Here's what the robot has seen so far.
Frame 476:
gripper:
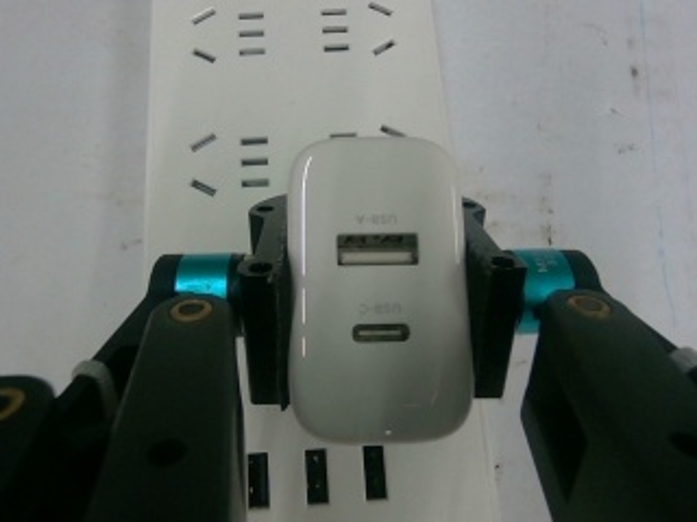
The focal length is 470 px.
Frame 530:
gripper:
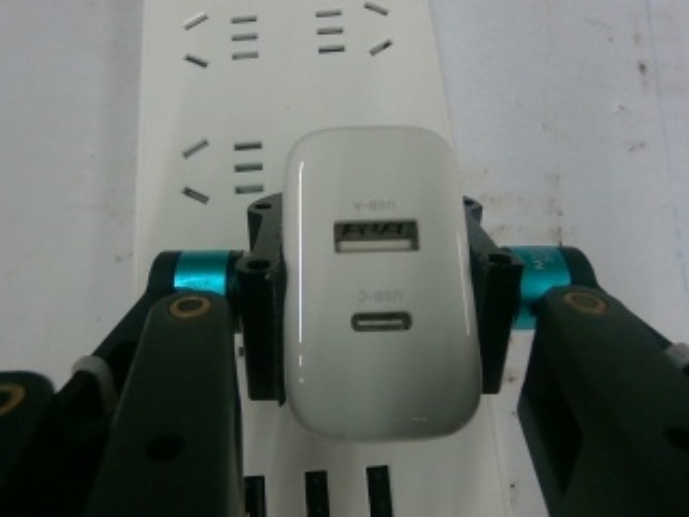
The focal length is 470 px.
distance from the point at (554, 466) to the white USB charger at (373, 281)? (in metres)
0.042 m
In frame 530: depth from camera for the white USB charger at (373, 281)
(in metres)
0.090 m
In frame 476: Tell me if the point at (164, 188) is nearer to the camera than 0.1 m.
no
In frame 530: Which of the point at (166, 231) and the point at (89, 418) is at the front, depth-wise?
the point at (89, 418)
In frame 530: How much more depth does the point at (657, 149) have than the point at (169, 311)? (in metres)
0.088 m
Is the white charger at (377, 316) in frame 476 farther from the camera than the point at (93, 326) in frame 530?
no
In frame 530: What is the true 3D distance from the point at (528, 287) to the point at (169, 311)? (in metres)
0.065 m
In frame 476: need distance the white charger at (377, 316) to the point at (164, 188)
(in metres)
0.073 m
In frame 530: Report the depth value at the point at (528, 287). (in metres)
0.090 m
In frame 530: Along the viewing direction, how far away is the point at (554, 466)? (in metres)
0.072 m
